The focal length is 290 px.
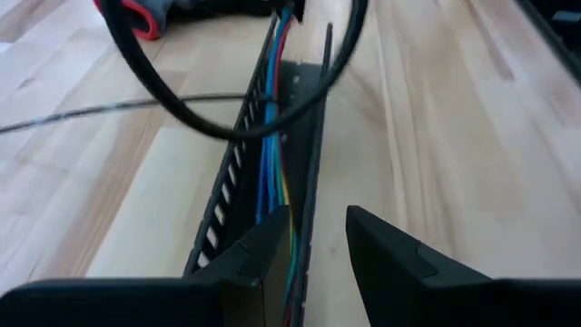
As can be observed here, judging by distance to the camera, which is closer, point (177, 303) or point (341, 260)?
point (177, 303)

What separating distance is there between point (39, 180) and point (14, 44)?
0.191 meters

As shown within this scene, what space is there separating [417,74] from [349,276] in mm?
223

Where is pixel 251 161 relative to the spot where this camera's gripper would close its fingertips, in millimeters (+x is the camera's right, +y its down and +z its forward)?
(-41, -23, 109)

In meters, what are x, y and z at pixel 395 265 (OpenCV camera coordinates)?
(0.023, 0.023, 0.067)

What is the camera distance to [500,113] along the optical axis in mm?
271

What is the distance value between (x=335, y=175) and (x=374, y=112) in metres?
0.081

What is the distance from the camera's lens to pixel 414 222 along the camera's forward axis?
201mm

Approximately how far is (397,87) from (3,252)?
32.3cm

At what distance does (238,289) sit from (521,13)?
0.524 m

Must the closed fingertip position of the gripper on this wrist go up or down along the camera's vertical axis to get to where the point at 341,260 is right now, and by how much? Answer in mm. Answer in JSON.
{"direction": "down", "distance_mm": 40}

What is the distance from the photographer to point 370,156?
23.3 centimetres

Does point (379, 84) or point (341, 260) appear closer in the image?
point (341, 260)

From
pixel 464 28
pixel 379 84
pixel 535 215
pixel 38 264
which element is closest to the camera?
pixel 38 264

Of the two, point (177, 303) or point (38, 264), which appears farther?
point (38, 264)

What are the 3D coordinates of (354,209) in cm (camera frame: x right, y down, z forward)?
(2.1, 1.5, 10.1)

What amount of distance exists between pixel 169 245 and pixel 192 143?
0.083 metres

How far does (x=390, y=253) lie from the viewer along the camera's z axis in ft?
0.226

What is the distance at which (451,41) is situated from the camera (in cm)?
34.0

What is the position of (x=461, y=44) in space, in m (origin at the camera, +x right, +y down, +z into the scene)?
(0.196, -0.142, 0.339)

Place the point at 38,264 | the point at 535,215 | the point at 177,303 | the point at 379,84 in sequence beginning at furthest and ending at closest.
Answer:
the point at 379,84 > the point at 535,215 > the point at 38,264 > the point at 177,303

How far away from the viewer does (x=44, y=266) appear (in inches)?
6.79

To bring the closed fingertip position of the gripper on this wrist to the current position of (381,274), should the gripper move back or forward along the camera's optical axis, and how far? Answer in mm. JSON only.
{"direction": "back", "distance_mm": 35}

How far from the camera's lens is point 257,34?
0.328 meters

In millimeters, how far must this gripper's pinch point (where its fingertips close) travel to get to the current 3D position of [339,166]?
121

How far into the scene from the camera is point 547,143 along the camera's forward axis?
0.820 feet

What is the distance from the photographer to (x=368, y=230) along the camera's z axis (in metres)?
0.083
